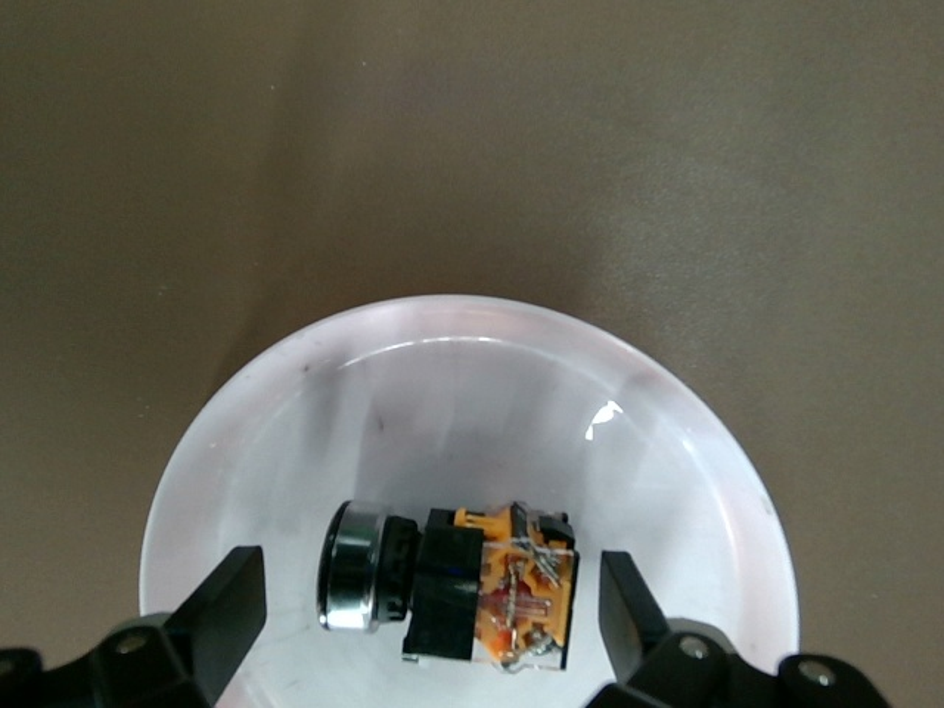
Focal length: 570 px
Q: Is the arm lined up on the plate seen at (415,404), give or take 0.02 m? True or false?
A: false
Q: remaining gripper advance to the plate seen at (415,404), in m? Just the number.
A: 0.011
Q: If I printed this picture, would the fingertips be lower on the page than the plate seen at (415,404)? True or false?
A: true
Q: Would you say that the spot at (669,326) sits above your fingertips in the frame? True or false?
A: true
